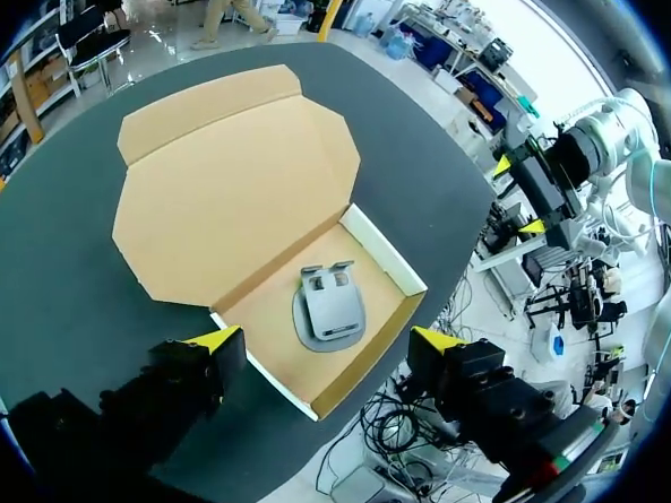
Find the distance between pixel (x=487, y=233) and the camera. Measure in inches.
Answer: 61.7
what depth is pixel (x=375, y=164) at
Measure in inches.
Answer: 14.7
What is the depth value of pixel (x=307, y=361)? Measure in inches.
Answer: 9.2
Is pixel (x=353, y=206) or is pixel (x=338, y=94) the farther one from the camera?
Answer: pixel (x=338, y=94)
If I'm looking through this camera, how far away is pixel (x=151, y=334)? Measure in inches.
Answer: 7.2
Estimate, in the real 3D scene, the distance from pixel (x=151, y=334) to pixel (x=307, y=361). Measure in inches.
Answer: 6.7
Are the camera and pixel (x=263, y=402) separated by more than 3.7 in?
Answer: Yes.
How far apart, point to point, are pixel (x=353, y=206) and pixel (x=338, y=94)? Measure in inches.
Answer: 12.3
